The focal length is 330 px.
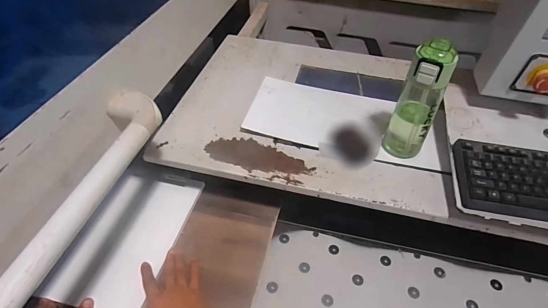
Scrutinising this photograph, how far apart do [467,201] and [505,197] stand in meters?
0.06

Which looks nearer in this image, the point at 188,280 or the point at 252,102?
the point at 188,280

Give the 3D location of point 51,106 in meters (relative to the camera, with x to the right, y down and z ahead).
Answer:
(-0.288, -0.061, 0.428)

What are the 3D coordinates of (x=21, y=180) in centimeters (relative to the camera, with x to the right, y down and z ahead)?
(-30.8, 3.2, 40.4)

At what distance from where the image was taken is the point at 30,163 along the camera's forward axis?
41.2 centimetres

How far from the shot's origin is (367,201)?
0.58m

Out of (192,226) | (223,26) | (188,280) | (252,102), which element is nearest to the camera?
(188,280)

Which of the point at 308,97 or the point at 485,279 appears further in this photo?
the point at 308,97

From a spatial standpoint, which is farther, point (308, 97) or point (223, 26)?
point (223, 26)

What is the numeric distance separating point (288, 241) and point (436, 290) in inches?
11.18

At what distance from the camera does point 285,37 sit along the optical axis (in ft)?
4.14

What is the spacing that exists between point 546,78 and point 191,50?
0.70 metres

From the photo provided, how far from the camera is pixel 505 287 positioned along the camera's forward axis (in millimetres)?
590

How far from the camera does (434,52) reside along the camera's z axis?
1.652 feet

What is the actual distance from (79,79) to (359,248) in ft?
1.82

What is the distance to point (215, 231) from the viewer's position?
26.01 inches

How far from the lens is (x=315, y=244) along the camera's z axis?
25.45 inches

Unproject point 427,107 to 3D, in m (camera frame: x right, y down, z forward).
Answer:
(0.274, -0.084, 0.576)

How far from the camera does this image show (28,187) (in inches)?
16.33

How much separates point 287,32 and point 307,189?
0.85 m

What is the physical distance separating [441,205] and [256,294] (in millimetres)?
361

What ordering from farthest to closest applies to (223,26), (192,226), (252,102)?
(223,26)
(252,102)
(192,226)

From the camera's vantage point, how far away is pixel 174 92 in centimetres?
92.4
